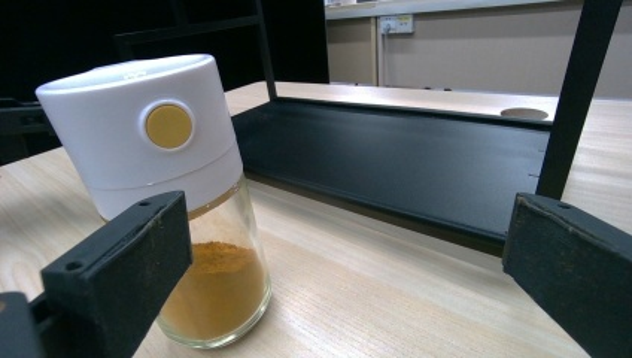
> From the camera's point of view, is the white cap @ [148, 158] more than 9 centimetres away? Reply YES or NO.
NO
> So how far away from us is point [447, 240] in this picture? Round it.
14 centimetres.
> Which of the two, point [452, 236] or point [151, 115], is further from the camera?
Point [452, 236], by depth.
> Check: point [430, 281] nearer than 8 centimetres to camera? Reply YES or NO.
NO
